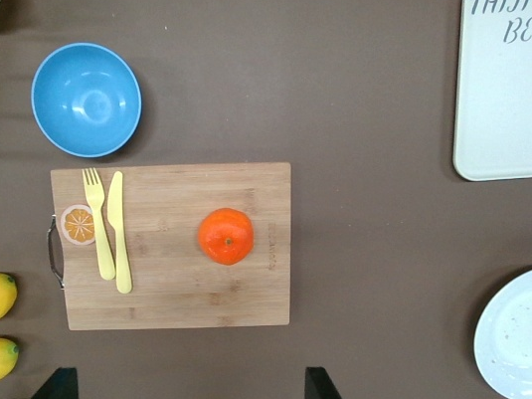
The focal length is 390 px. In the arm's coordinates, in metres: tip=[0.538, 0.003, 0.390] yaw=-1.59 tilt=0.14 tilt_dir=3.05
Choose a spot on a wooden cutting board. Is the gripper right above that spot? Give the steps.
Wooden cutting board: pixel (181, 290)
Spot straight below the gripper: (211, 216)
Error right in the picture ≈ -0.047 m
Error up in the picture ≈ -0.115 m
Picture right, in the arm's axes = (cos(yaw), sin(yaw)) = (cos(-1.59), sin(-1.59)) = (-0.019, -1.000)
Picture up, in the arm's axes = (-sin(yaw), cos(yaw)) = (1.000, -0.019)
Move = error right × picture right + error up × picture up = -0.047 × (-0.019, -1.000) + (-0.115) × (1.000, -0.019) = (-0.114, 0.049) m
Goal = tip + move = (0.538, 0.003) + (-0.114, 0.049) = (0.424, 0.052) m
Length of the move = √((-0.114)² + 0.049²) = 0.124 m
Lined up (within 0.02 m)? 0.124 ≥ 0.02, so no
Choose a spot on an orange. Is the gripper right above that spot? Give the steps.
Orange: pixel (226, 233)
Spot straight below the gripper: (211, 216)
Error right in the picture ≈ 0.018 m
Error up in the picture ≈ -0.018 m
Picture right, in the arm's axes = (cos(yaw), sin(yaw)) = (cos(-1.59), sin(-1.59)) = (-0.019, -1.000)
Picture up, in the arm's axes = (-sin(yaw), cos(yaw)) = (1.000, -0.019)
Move = error right × picture right + error up × picture up = 0.018 × (-0.019, -1.000) + (-0.018) × (1.000, -0.019) = (-0.018, -0.018) m
Goal = tip + move = (0.538, 0.003) + (-0.018, -0.018) = (0.520, -0.015) m
Length of the move = √((-0.018)² + (-0.018)²) = 0.025 m
Lined up (within 0.02 m)? 0.025 ≥ 0.02, so no
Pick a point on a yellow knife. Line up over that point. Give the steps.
Yellow knife: pixel (115, 195)
Spot straight below the gripper: (211, 216)
Error right in the picture ≈ -0.131 m
Error up in the picture ≈ 0.024 m
Picture right, in the arm's axes = (cos(yaw), sin(yaw)) = (cos(-1.59), sin(-1.59)) = (-0.019, -1.000)
Picture up, in the arm's axes = (-sin(yaw), cos(yaw)) = (1.000, -0.019)
Move = error right × picture right + error up × picture up = -0.131 × (-0.019, -1.000) + 0.024 × (1.000, -0.019) = (0.026, 0.131) m
Goal = tip + move = (0.538, 0.003) + (0.026, 0.131) = (0.564, 0.134) m
Length of the move = √(0.026² + 0.131²) = 0.134 m
Lined up before the move (within 0.02 m)? 0.134 ≥ 0.02, so no
